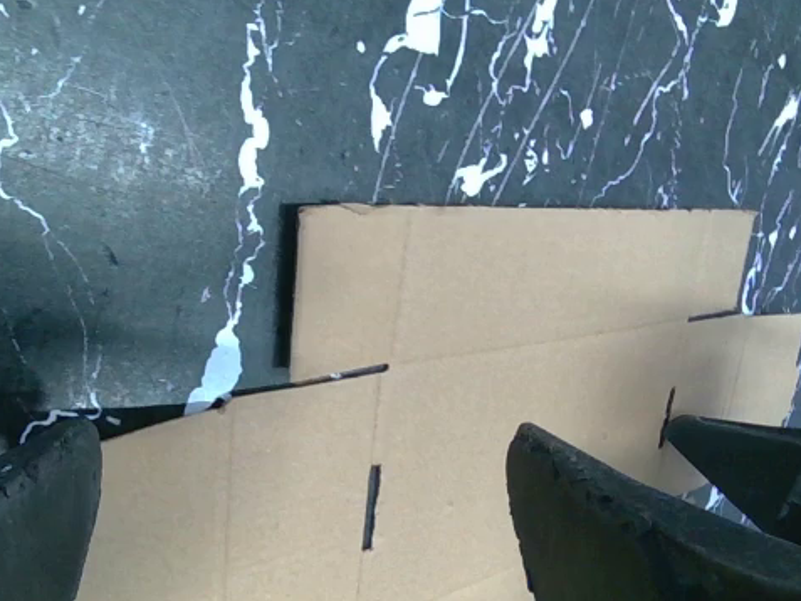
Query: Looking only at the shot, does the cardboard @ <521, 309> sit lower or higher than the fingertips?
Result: higher
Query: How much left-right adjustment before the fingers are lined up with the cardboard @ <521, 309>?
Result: 73 mm right
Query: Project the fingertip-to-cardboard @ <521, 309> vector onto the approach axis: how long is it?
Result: 85 mm
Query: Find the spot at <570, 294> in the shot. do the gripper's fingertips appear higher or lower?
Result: lower
